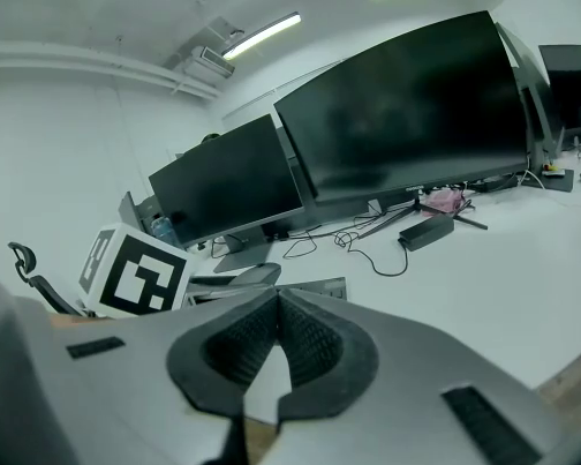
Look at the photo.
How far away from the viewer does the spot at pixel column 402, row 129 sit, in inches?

12.9 in.

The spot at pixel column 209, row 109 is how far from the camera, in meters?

Depth: 2.703 m.

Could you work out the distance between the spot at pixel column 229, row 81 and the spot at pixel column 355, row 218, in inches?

Approximately 138.5 in.

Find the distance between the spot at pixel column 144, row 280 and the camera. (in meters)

Close to 0.100 m.

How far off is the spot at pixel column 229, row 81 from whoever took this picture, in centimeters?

I'd say 238.9 cm.

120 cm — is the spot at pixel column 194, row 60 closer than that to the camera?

no

